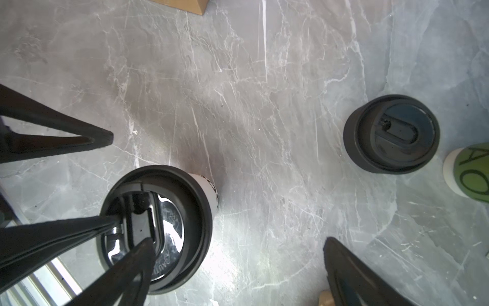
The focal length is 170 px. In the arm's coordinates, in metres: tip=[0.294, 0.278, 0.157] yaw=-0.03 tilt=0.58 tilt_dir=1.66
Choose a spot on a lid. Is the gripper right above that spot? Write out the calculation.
Lid: pixel (398, 134)
Where the gripper would land: (244, 199)
Error right in the picture ≈ 0.172 m
Error up in the picture ≈ 0.074 m
Picture right, in the arm's axes = (cos(yaw), sin(yaw)) = (cos(-0.03), sin(-0.03)) = (1.000, -0.030)
Picture up, in the arm's axes = (-sin(yaw), cos(yaw)) = (0.030, 1.000)
Move = error right × picture right + error up × picture up = 0.172 × (1.000, -0.030) + 0.074 × (0.030, 1.000) = (0.174, 0.069) m
Target = tip + move = (0.294, 0.278) + (0.174, 0.069) = (0.468, 0.347) m
Distance to move = √(0.174² + 0.069²) = 0.187 m
Lined up (within 0.02 m)? 0.187 ≥ 0.02, so no
